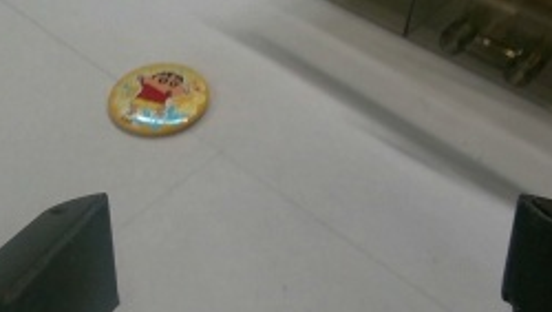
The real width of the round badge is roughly 0.04 metres.
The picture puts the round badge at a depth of 0.21 metres.
